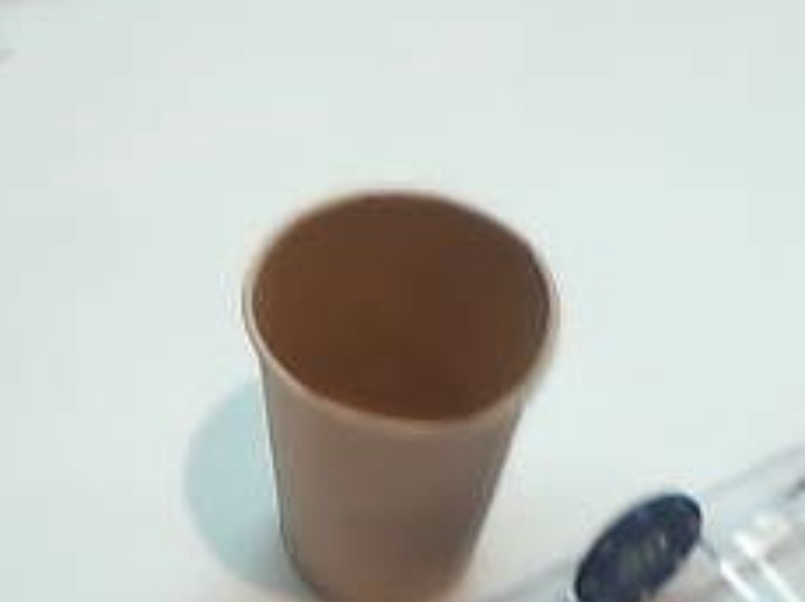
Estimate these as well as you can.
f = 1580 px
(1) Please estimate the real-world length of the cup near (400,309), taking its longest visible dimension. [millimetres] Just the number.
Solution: 101
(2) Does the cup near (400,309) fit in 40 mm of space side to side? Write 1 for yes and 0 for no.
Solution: 0
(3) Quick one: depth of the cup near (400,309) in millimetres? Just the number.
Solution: 409
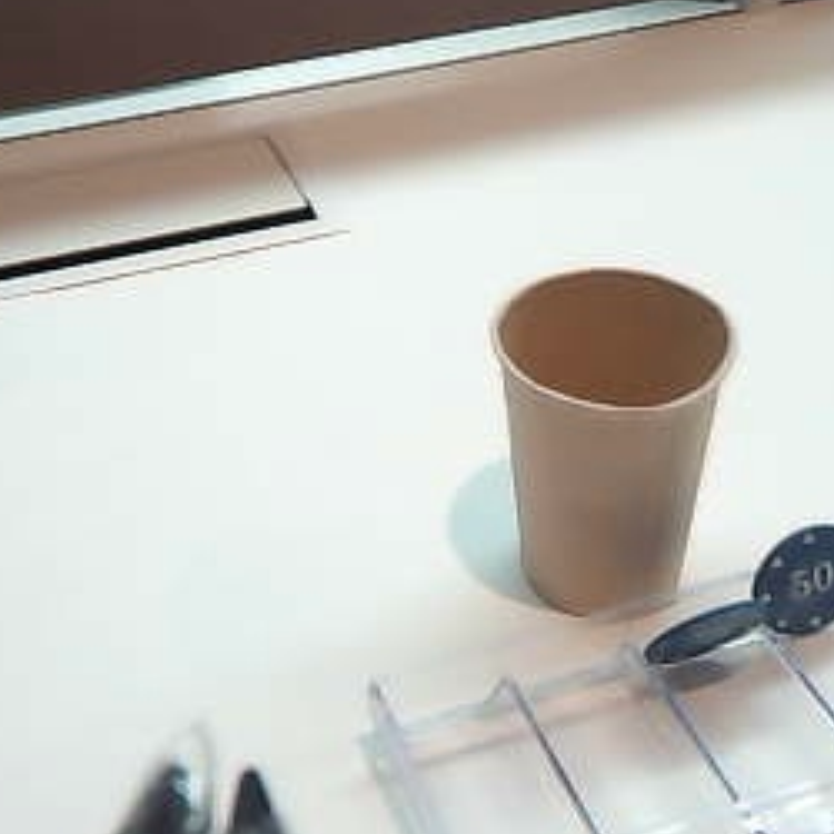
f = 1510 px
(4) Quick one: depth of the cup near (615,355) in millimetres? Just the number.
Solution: 494
